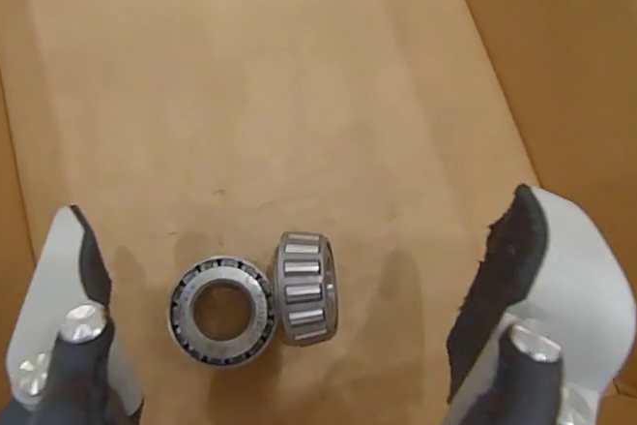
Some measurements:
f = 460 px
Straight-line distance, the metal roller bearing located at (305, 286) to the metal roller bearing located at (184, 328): 4.6 centimetres.
